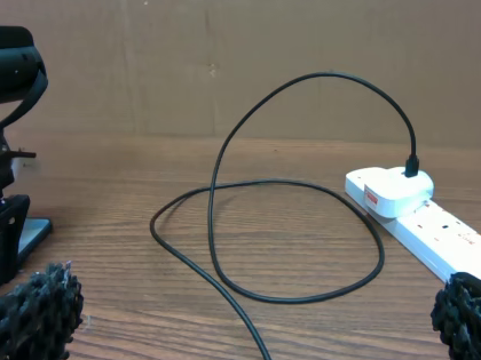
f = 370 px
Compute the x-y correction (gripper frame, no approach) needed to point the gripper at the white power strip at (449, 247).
0.167 meters right, then 0.149 meters down
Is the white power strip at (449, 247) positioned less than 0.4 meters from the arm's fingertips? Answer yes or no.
Yes
